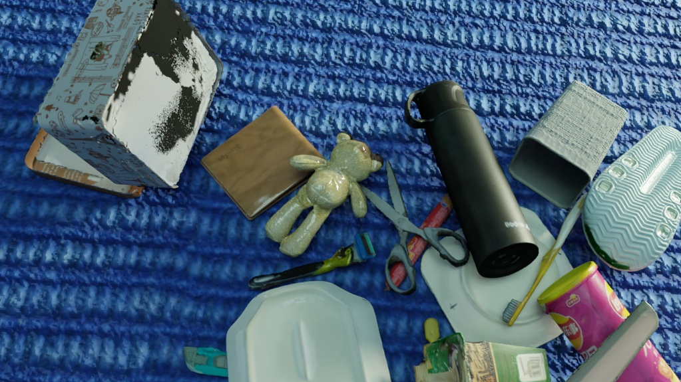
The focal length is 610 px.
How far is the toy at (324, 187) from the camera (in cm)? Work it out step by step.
Opposite edges: (343, 132), (296, 256)
Actual span across the view: about 15.1 cm
Apparent span = sqrt((343 - 296)^2 + (256 - 132)^2) = 133 px
Depth = focal length * actual span / apparent span = 610 * 15.1 / 133 = 69.3 cm
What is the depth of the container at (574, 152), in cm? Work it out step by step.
Opposite edges: (601, 94), (535, 192)
Actual span across the view: about 14.1 cm
Apparent span = sqrt((601 - 535)^2 + (192 - 94)^2) = 118 px
Depth = focal length * actual span / apparent span = 610 * 14.1 / 118 = 72.9 cm
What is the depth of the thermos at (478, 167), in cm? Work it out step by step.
Opposite edges: (425, 86), (513, 273)
Actual span across the view: about 23.3 cm
Apparent span = sqrt((513 - 425)^2 + (273 - 86)^2) = 207 px
Depth = focal length * actual span / apparent span = 610 * 23.3 / 207 = 68.7 cm
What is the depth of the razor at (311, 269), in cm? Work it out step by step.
Opposite edges: (250, 289), (371, 239)
Actual span across the view: about 14.5 cm
Apparent span = sqrt((371 - 250)^2 + (289 - 239)^2) = 131 px
Depth = focal length * actual span / apparent span = 610 * 14.5 / 131 = 67.5 cm
